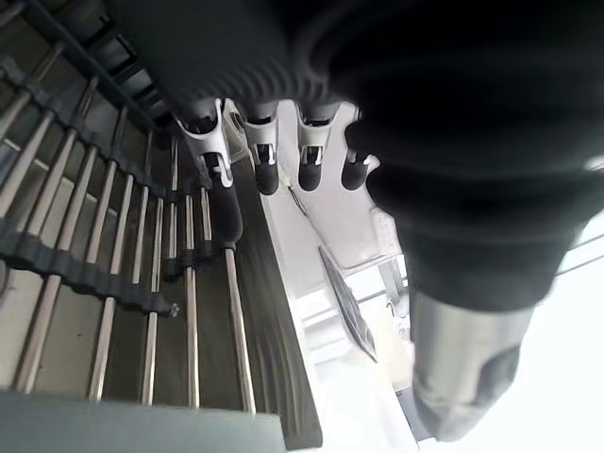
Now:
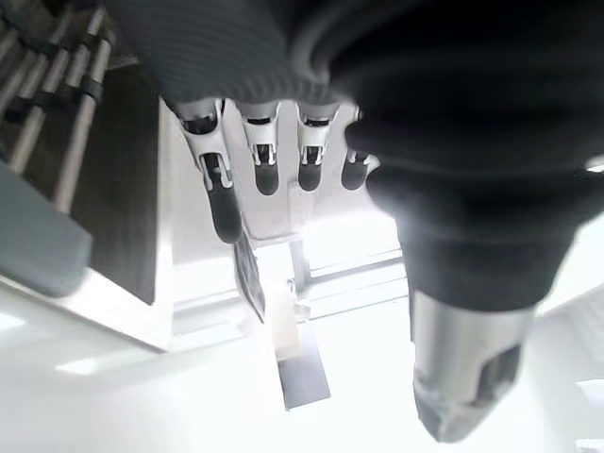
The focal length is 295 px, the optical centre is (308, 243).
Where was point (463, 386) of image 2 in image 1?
moved
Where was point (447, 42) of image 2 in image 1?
on the gripper
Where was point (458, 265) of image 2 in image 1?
on the gripper
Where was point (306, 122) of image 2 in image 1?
on the gripper
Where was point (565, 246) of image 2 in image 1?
on the gripper
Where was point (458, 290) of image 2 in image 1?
on the gripper
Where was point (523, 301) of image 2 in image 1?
on the gripper
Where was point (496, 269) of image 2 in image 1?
on the gripper
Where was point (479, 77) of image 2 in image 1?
on the gripper
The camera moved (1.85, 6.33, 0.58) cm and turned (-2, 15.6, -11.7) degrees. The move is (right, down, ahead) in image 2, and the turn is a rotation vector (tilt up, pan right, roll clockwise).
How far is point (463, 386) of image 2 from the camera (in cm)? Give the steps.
In image 1: it moved, so can't triangulate
Depth by eye ≈ 6.6 cm
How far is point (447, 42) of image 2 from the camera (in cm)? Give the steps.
In image 1: it moves with the camera, so can't triangulate
Depth by eye ≈ 4.8 cm
